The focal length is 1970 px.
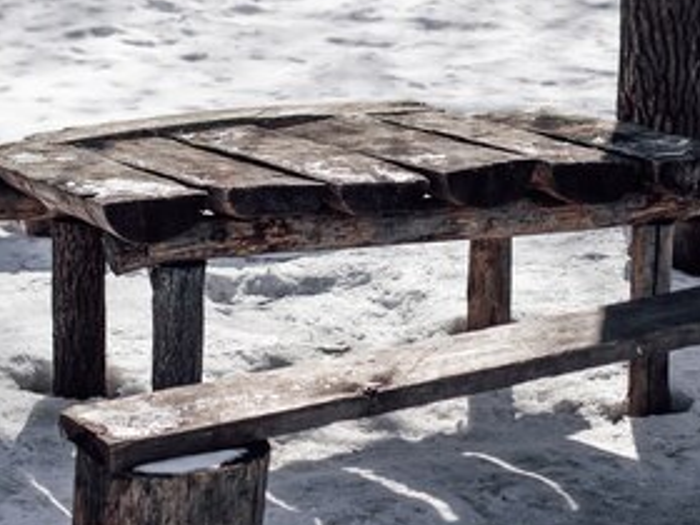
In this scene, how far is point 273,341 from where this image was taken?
618 cm

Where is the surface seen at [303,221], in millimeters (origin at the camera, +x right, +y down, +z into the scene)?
(-114, -102, 4865)

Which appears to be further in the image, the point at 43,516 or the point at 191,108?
the point at 191,108

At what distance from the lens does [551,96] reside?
913 cm

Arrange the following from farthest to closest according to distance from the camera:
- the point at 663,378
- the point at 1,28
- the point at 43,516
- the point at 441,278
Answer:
the point at 1,28, the point at 441,278, the point at 663,378, the point at 43,516

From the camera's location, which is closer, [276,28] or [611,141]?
[611,141]

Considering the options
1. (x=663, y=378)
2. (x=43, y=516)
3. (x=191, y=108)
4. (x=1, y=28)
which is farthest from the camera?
(x=1, y=28)

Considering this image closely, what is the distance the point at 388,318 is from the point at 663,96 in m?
1.26

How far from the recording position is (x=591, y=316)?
16.3 feet

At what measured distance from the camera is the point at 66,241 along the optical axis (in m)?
5.60

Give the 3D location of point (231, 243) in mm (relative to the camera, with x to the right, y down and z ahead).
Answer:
(-286, -45, 4767)

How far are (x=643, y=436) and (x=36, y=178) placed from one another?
1843 millimetres

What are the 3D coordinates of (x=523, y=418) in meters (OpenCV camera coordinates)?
(0.51, 0.45, 5.74)

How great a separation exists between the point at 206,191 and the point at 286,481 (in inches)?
34.9

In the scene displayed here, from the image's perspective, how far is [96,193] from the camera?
4634 millimetres

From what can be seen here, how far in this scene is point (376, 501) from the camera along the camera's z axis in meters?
5.01

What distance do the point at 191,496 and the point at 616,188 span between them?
1625 millimetres

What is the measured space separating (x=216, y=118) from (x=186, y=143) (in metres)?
0.38

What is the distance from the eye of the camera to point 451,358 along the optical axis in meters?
4.63

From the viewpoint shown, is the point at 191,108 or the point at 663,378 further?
the point at 191,108

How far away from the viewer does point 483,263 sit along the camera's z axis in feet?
19.8

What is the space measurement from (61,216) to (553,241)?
2.27 meters

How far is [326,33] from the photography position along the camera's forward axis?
10.6 meters
